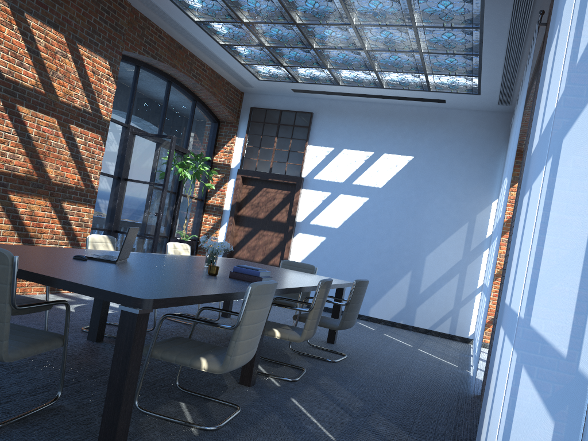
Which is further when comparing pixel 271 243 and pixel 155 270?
pixel 271 243

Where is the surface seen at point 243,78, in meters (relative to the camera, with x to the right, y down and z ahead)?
(-0.93, -3.00, 9.40)

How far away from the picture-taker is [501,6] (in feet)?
17.5

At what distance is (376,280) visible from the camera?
9258mm

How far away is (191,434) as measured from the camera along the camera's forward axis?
2938 millimetres

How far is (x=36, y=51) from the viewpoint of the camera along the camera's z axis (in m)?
5.68

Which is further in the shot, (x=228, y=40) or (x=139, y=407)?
(x=228, y=40)

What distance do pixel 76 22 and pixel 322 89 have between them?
4426 millimetres

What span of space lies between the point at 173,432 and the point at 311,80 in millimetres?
7178

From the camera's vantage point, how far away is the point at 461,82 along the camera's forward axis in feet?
25.4

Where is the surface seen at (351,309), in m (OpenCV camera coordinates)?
(0.62, 0.74, 5.45)

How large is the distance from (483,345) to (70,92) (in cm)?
726

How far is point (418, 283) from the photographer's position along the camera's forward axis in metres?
9.01

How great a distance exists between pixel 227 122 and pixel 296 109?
1.47 m

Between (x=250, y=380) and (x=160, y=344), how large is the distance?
1.03 m

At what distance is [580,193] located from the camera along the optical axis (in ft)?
3.85

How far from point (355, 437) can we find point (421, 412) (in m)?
1.05

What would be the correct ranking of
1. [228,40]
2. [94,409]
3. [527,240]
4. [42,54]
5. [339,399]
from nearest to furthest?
[527,240]
[94,409]
[339,399]
[42,54]
[228,40]

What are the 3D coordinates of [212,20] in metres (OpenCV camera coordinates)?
(-1.13, -3.06, 7.05)

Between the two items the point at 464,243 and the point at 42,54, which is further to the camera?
the point at 464,243

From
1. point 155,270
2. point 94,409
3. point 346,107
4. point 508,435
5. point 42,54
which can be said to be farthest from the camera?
point 346,107

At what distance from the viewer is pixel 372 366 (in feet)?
18.3

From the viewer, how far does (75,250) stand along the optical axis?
4.18 meters
